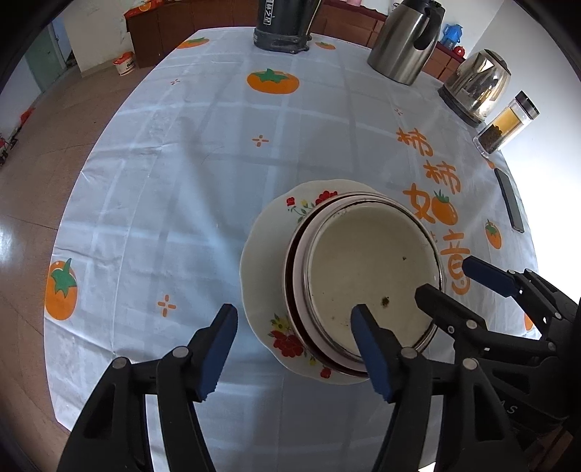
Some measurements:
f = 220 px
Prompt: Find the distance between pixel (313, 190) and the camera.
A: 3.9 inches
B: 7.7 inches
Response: B: 7.7 inches

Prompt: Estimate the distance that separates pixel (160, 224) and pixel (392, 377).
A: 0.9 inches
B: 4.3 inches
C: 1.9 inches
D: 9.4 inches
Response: D: 9.4 inches

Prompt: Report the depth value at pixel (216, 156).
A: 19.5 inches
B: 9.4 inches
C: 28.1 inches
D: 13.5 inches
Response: B: 9.4 inches

